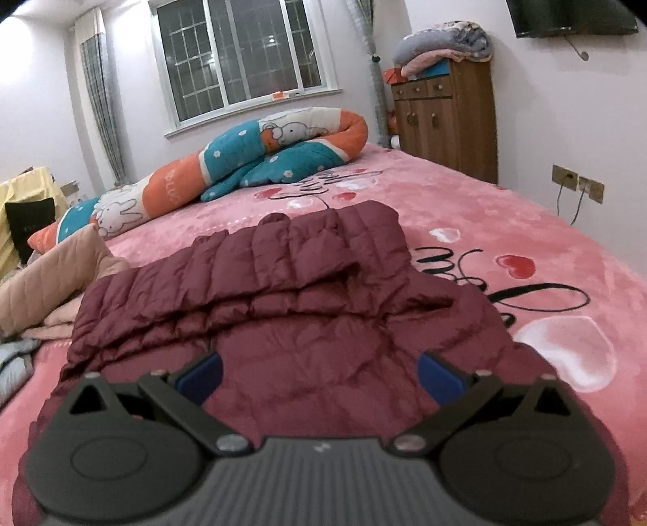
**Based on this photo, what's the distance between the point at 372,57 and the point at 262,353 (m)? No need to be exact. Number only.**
2.3

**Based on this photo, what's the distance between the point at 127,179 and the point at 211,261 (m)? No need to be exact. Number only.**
2.4

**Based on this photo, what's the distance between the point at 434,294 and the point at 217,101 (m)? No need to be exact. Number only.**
2.4

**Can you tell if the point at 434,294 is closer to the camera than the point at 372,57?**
yep

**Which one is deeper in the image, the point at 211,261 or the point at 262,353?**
point at 211,261

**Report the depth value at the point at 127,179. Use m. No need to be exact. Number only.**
2.0

